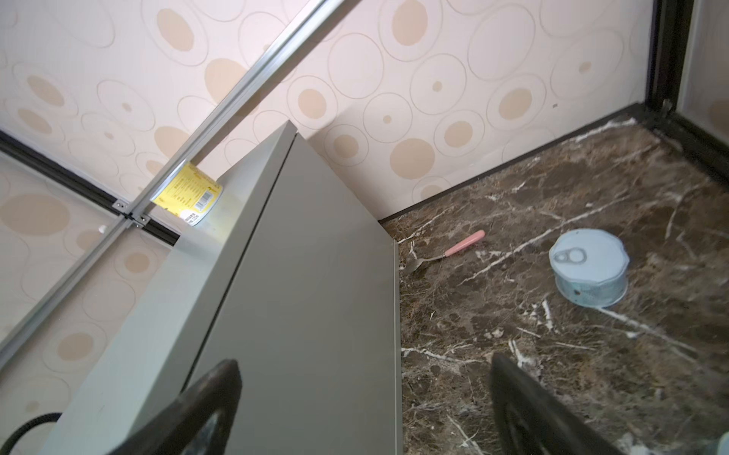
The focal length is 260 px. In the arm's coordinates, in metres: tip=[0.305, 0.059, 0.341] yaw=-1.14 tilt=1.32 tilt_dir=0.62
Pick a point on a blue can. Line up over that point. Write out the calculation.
Blue can: pixel (589, 271)
Going straight down, the gripper lands: below the picture
Offset right in the picture ≈ 0.128 m
Offset up in the picture ≈ 0.148 m
Picture right, in the arm's axes = (cos(yaw), sin(yaw)) = (cos(-1.14), sin(-1.14)) = (0.418, -0.909)
Picture up, in the arm's axes = (-sin(yaw), cos(yaw)) = (0.909, 0.418)
Move = offset right × picture right + offset up × picture up = 0.128 × (0.418, -0.909) + 0.148 × (0.909, 0.418) = (0.188, -0.054) m
Goal = tip + move = (0.305, 0.059) + (0.188, -0.054) = (0.493, 0.005) m
Length of the move = √(0.188² + (-0.054)²) = 0.196 m
Lined up before moving (within 0.02 m)? 0.196 ≥ 0.02, so no
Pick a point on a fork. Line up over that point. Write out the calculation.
Fork: pixel (468, 241)
Going straight down, the gripper lands: below the picture
Offset right in the picture ≈ 0.005 m
Offset up in the picture ≈ 0.291 m
Picture right, in the arm's axes = (cos(yaw), sin(yaw)) = (cos(-1.14), sin(-1.14)) = (0.418, -0.909)
Picture up, in the arm's axes = (-sin(yaw), cos(yaw)) = (0.909, 0.418)
Move = offset right × picture right + offset up × picture up = 0.005 × (0.418, -0.909) + 0.291 × (0.909, 0.418) = (0.267, 0.117) m
Goal = tip + move = (0.305, 0.059) + (0.267, 0.117) = (0.572, 0.176) m
Length of the move = √(0.267² + 0.117²) = 0.292 m
Lined up before moving (within 0.02 m)? 0.292 ≥ 0.02, so no
